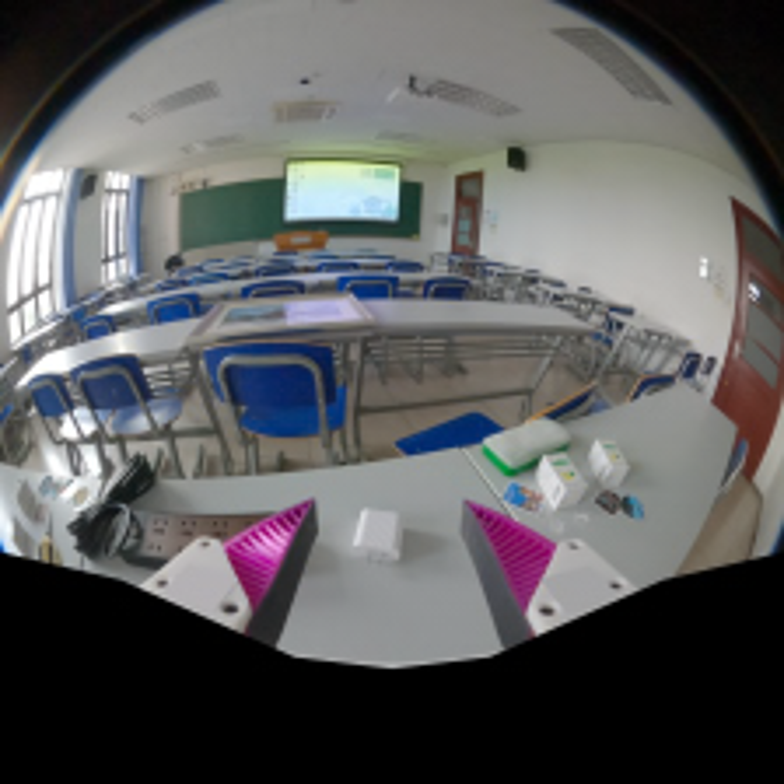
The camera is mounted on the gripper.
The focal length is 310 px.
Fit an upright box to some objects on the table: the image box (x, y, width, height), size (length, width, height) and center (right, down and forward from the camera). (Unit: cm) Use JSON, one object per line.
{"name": "small white box", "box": [354, 508, 48, 52], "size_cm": [5.0, 4.8, 2.5], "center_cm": [-1.5, 15.8, 31.1]}

